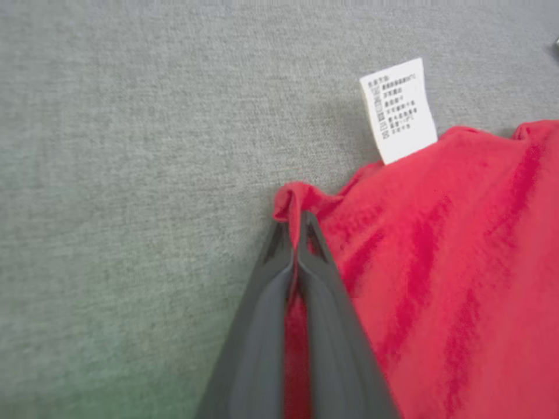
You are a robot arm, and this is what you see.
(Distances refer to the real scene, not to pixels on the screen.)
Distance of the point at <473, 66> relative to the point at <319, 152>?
approximately 11.3 cm

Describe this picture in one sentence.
Dark gripper fingers pinch the edge of a soft red cloth with a white printed tag, lying on a grey fabric surface.

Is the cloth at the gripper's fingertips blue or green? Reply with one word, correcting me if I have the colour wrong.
Red

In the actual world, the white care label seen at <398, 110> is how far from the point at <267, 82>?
approximately 5.4 cm

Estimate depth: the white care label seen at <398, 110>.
approximately 10.9 cm

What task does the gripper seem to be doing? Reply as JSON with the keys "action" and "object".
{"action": "pinching the edge, perhaps to lift or fold it", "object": "red cloth"}

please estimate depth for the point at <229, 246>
approximately 9.6 cm

